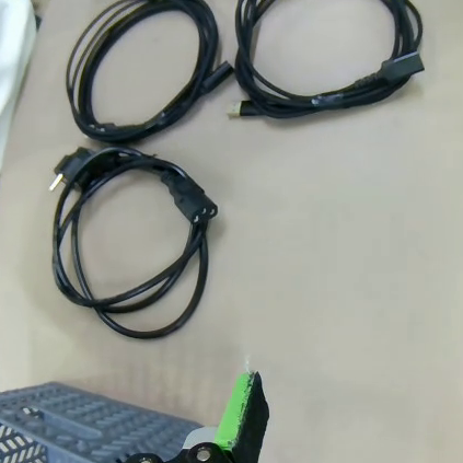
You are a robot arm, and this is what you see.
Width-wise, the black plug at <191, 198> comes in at 23 millimeters.
